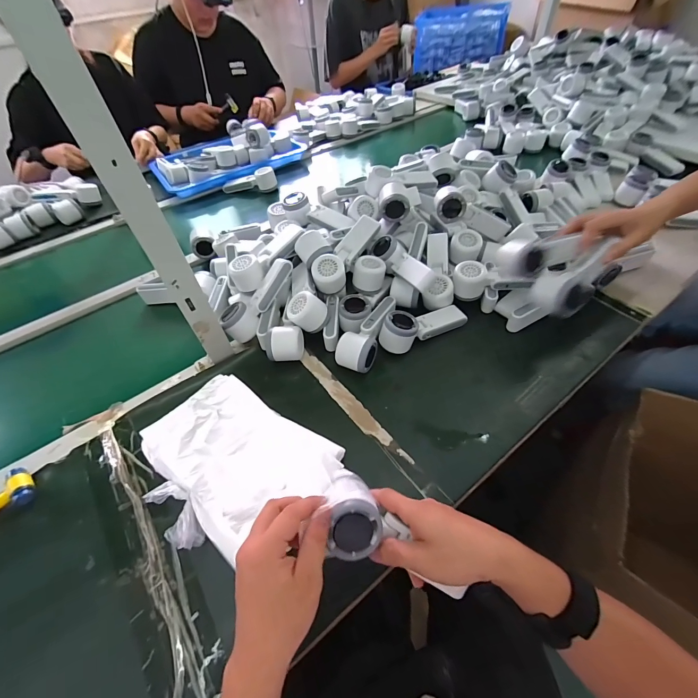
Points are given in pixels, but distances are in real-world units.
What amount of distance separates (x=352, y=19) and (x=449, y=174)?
134.7 cm

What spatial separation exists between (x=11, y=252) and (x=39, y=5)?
92.8cm

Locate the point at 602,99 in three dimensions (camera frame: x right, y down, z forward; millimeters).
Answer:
(784, -773, 1059)

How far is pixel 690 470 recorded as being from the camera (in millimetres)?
809

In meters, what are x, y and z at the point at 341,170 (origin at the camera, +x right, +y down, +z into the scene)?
(-0.030, -0.707, 1.354)

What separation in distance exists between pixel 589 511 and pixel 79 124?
944 millimetres

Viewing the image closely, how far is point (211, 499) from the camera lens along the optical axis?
1.311 ft

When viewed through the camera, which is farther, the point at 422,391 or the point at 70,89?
the point at 422,391

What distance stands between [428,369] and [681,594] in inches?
42.48

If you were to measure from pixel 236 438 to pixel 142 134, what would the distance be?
4.131ft

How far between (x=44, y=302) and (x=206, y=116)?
133.3cm

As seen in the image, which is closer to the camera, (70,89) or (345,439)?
(70,89)

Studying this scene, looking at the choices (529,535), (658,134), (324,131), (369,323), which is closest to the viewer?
(369,323)

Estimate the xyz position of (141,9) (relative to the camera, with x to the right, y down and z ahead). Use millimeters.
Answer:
(-1142, -1871, 1886)

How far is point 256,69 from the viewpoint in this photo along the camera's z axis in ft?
4.924

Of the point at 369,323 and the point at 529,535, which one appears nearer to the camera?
the point at 369,323

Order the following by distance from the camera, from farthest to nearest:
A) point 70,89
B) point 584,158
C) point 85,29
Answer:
point 85,29
point 584,158
point 70,89

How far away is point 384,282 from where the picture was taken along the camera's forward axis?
0.663 meters

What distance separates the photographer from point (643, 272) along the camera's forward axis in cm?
66.8

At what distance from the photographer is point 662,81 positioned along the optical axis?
42.09 inches

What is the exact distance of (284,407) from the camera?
21.18 inches

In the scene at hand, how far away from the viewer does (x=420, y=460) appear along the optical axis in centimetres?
47.5

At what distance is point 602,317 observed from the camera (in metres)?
0.655
